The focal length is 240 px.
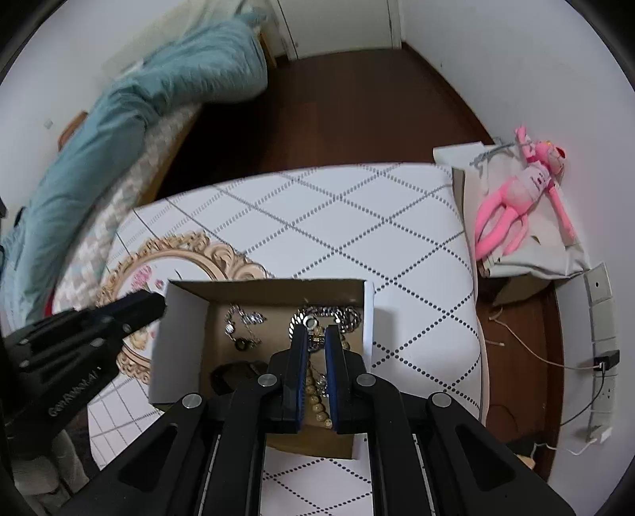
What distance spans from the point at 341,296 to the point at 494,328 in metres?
0.61

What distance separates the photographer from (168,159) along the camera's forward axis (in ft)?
1.83

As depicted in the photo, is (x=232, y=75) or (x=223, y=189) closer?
(x=223, y=189)

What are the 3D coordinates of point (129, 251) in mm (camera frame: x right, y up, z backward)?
(-317, 31, -328)

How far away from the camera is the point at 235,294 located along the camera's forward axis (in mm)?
210

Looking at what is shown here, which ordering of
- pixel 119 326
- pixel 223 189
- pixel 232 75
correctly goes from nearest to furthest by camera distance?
pixel 119 326
pixel 223 189
pixel 232 75

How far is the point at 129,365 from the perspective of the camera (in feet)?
0.82

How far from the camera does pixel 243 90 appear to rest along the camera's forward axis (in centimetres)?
80.3

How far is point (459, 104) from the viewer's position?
2.780 ft

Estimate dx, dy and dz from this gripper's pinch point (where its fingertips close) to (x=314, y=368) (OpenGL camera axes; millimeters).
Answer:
(-2, -51, -77)

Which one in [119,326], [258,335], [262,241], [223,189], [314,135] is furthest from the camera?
[314,135]

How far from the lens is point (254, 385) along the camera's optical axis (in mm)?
75

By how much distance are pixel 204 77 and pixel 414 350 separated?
87.7cm

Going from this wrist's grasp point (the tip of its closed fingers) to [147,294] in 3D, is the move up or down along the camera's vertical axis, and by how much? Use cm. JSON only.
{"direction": "up", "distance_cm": 2.0}

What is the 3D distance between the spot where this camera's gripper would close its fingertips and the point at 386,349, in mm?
100

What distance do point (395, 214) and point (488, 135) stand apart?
0.90 metres

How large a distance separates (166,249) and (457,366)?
0.38 meters

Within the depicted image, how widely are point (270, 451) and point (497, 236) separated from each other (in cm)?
55.9

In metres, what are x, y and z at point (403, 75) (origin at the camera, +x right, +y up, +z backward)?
(0.534, 1.186, -1.071)

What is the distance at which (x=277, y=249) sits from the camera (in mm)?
262

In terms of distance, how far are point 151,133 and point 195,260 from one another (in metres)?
0.53

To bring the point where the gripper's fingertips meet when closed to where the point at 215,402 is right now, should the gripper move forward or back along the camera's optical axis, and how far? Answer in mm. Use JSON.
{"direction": "back", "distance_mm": 59}

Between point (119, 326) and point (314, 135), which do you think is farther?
point (314, 135)

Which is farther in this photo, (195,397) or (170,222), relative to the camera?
(170,222)

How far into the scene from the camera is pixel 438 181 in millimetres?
251

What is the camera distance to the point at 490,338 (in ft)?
1.75

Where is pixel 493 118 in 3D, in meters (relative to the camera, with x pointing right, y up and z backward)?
(0.682, 0.583, -0.617)
